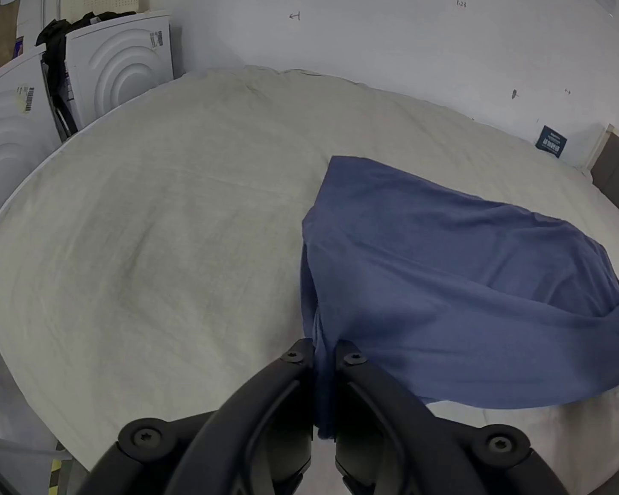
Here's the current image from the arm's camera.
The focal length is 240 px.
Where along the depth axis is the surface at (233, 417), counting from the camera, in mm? 55 millimetres
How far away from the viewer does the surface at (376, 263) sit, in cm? 22.0 centimetres
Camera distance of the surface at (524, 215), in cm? 28.5 centimetres
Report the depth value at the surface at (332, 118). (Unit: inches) 18.4 inches
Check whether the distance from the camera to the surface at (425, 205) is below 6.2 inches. no
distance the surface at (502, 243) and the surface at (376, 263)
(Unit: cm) 20.0 centimetres
